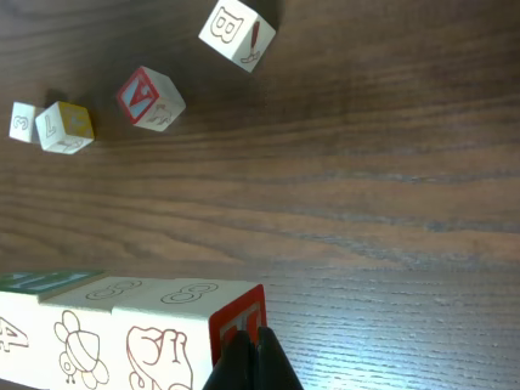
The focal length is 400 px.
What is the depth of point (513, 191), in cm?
19.5
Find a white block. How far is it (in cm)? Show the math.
Position in the image: (151, 101)
Edges: (128, 78), (171, 121)
Size in pixels = sqrt((171 - 128)**2 + (121 - 78)**2) = 61 px
Physical size ~ 4.1 cm
Distance = focal length * physical size / size in pixels = 400 * 4.1 / 61 = 26.9 cm
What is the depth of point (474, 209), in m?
0.203
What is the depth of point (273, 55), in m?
0.253
